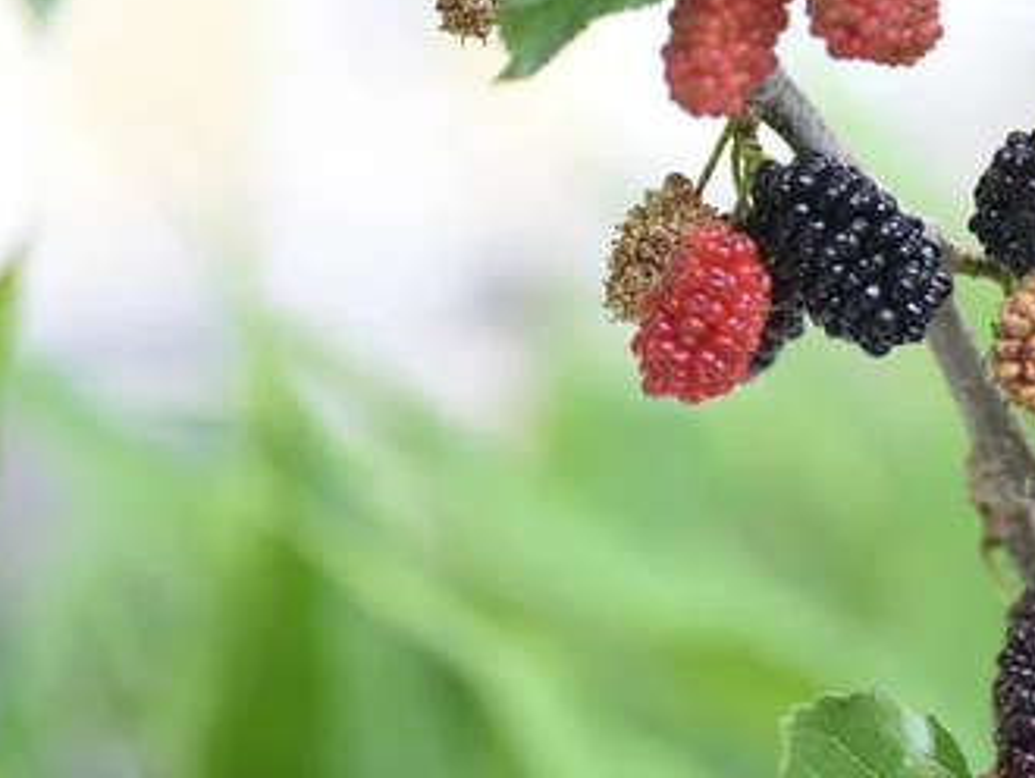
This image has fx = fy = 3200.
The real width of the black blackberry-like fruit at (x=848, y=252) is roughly 1.4 cm.
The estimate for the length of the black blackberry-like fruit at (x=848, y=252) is 2.3 cm.
